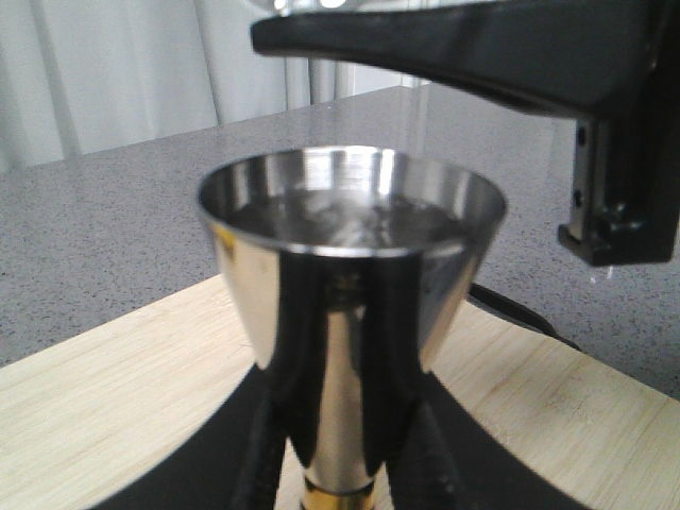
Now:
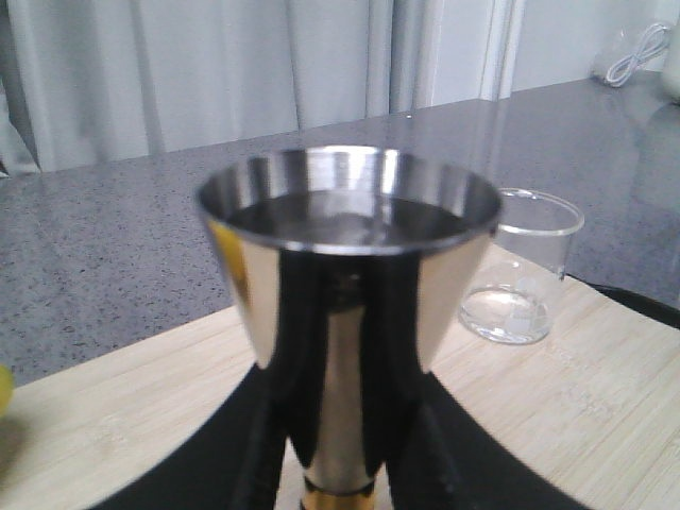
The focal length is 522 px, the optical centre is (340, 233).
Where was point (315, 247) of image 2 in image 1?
moved
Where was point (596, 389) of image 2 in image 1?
hidden
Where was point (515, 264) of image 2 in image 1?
hidden
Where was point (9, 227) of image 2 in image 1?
out of view
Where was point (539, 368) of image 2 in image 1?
hidden
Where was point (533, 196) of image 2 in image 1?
hidden
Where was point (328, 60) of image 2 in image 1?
[244, 55]
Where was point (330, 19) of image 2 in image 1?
[243, 15]
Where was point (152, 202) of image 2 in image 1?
[60, 211]
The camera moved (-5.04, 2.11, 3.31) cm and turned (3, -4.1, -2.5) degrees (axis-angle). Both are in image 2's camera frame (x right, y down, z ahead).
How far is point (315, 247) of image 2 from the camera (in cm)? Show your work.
Match in image 1: it moved, so can't triangulate
Estimated depth ≈ 6.4 cm
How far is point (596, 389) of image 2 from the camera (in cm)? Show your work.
Match in image 1: hidden, so can't triangulate
Estimated depth ≈ 22.2 cm
